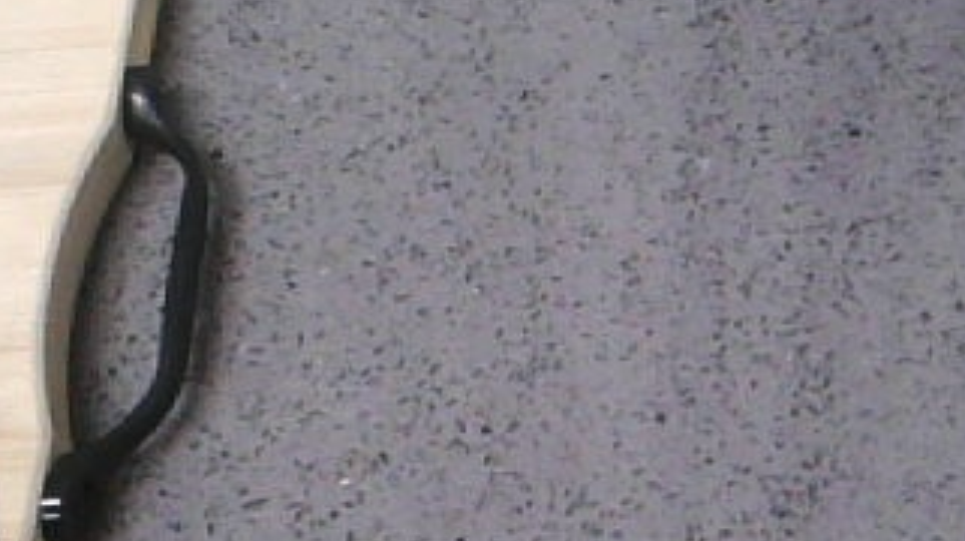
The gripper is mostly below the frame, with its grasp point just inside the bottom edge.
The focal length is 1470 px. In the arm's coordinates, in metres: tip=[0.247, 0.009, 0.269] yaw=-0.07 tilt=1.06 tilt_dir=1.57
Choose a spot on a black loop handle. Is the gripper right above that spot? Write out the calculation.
Black loop handle: pixel (82, 470)
Going straight down, the gripper lands: below the image
Gap right in the image ≈ -0.105 m
Gap up in the image ≈ 0.082 m
Image right, in the arm's axes = (cos(yaw), sin(yaw)) = (cos(-0.07), sin(-0.07)) = (0.998, -0.070)
Image up, in the arm's axes = (-sin(yaw), cos(yaw)) = (0.070, 0.998)
Move = gap right × image right + gap up × image up = -0.105 × (0.998, -0.070) + 0.082 × (0.070, 0.998) = (-0.099, 0.089) m
Target = tip + move = (0.247, 0.009) + (-0.099, 0.089) = (0.148, 0.098) m
Distance to move = √((-0.099)² + 0.089²) = 0.133 m
Lined up (within 0.02 m)? 0.133 ≥ 0.02, so no
